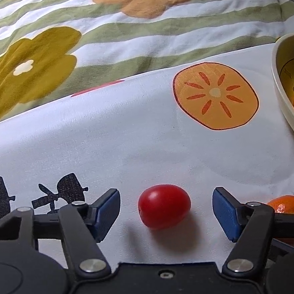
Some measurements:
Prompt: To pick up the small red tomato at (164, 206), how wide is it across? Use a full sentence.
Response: The estimated width of the small red tomato at (164, 206) is 36 mm.

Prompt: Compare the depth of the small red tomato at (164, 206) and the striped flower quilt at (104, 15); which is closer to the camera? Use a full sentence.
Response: The small red tomato at (164, 206) and the striped flower quilt at (104, 15) differ in depth, and the closer of them is the small red tomato.

